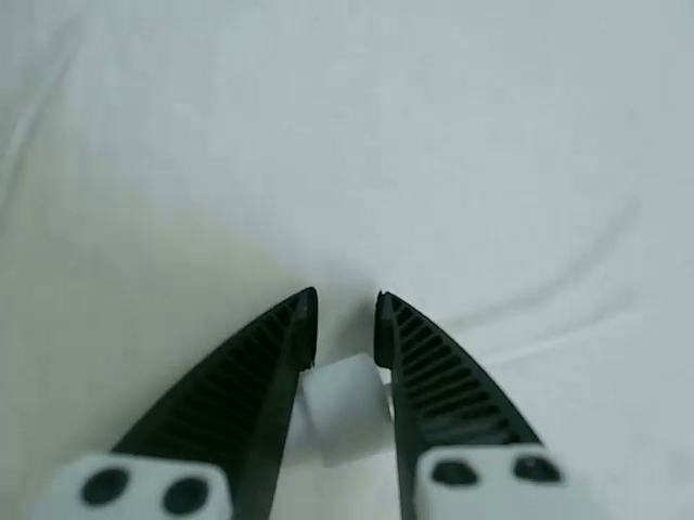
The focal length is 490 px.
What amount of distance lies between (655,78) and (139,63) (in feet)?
0.586

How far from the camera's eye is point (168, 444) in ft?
0.282

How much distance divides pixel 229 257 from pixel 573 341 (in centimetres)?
11.7

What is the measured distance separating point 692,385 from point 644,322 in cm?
2.9

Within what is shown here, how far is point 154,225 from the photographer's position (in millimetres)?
144

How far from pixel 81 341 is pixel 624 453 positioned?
0.176 meters

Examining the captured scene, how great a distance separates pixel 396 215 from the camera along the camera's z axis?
159mm

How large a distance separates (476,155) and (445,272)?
0.135 feet

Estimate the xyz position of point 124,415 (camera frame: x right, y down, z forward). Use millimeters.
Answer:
(-61, 46, 140)

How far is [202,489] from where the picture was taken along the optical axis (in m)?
0.076

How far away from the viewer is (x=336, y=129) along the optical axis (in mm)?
156

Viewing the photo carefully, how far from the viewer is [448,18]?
0.165m

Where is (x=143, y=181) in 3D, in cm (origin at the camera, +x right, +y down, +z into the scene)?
(-5.8, -2.1, 14.4)

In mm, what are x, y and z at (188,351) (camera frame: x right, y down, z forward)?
(-45, 29, 144)

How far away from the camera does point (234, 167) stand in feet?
0.491

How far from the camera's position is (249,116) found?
151 mm

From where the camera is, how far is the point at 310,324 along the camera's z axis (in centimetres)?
12.8

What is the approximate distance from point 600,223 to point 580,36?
0.067 m
